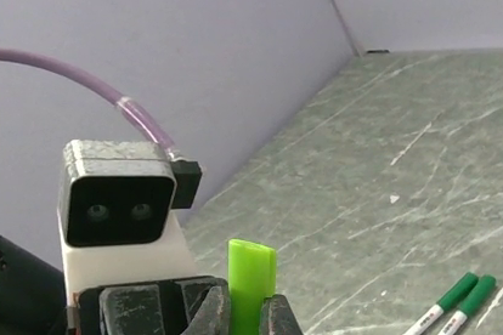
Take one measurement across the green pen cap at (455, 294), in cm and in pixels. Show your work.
Real size ≈ 4.2 cm
Edge pixels: (441, 308), (476, 275)
Size in the image = √((476 - 441)² + (308 - 275)²) = 48 px
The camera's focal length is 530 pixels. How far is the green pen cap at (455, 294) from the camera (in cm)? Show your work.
Distance from the camera = focal length · real size / size in the image = 530 · 4.2 / 48 = 46.4 cm
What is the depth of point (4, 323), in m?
0.26
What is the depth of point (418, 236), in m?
0.54
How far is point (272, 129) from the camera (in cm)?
89.3
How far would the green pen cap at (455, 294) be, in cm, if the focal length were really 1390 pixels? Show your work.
Distance from the camera = focal length · real size / size in the image = 1390 · 4.2 / 48 = 121.6 cm
